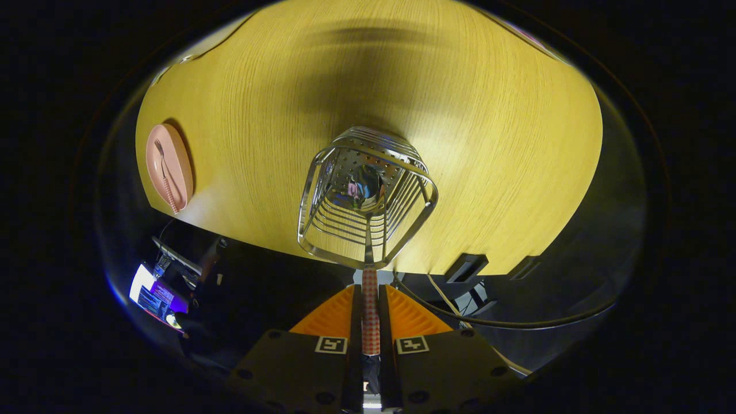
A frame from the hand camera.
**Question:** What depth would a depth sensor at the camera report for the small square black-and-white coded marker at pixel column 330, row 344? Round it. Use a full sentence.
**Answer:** In camera coordinates, the small square black-and-white coded marker at pixel column 330, row 344 has a depth of 0.06 m.

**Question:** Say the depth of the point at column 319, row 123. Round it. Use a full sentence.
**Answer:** The point at column 319, row 123 is at a depth of 0.17 m.

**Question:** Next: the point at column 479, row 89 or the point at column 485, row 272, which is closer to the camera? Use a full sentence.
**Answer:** Of the point at column 479, row 89 and the point at column 485, row 272, nearest the camera position is the point at column 479, row 89.

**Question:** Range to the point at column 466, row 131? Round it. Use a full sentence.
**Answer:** The distance from the camera to the point at column 466, row 131 is 0.16 m.

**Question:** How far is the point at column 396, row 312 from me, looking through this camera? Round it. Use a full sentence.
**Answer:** The estimated depth of the point at column 396, row 312 from the camera is 0.10 m.

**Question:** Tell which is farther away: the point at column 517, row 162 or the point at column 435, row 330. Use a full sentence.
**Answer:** From the camera's viewpoint, the farther of the point at column 517, row 162 and the point at column 435, row 330 is the point at column 517, row 162.

